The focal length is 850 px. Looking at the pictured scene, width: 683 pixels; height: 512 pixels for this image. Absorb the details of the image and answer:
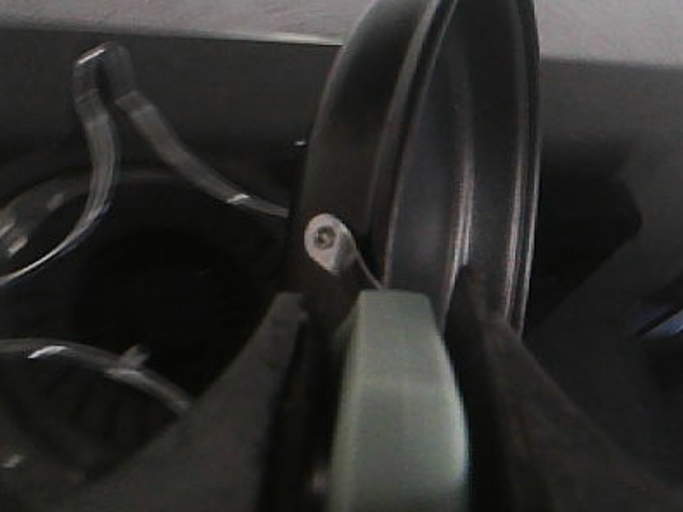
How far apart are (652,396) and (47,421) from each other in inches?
11.22

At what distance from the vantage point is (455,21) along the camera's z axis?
230mm

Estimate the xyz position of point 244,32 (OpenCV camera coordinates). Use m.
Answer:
(-0.052, -0.120, 0.451)

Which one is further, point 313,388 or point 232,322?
point 232,322

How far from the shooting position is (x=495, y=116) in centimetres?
26.1

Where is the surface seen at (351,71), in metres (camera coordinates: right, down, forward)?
(0.002, -0.034, 0.156)

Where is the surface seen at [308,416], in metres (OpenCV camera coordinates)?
(-0.004, 0.019, 0.105)

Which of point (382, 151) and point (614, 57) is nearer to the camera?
point (382, 151)

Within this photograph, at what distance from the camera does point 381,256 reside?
142 mm

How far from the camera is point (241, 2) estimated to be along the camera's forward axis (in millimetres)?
461

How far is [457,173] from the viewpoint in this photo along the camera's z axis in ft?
0.839

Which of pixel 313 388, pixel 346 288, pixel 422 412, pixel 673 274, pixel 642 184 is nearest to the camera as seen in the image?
pixel 422 412

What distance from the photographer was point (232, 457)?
0.079 metres

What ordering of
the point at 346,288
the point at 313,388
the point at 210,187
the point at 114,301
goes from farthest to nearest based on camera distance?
the point at 210,187 → the point at 114,301 → the point at 346,288 → the point at 313,388

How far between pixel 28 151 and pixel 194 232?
3.08 inches

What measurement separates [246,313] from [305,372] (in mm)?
230

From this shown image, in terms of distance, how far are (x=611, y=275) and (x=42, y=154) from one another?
0.293 m

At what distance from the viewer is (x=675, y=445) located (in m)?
0.416

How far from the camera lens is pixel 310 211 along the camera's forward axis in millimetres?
146

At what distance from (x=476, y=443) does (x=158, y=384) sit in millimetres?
219

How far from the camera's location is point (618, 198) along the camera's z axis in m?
0.497

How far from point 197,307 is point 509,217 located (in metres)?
0.129

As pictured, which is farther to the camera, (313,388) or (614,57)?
(614,57)
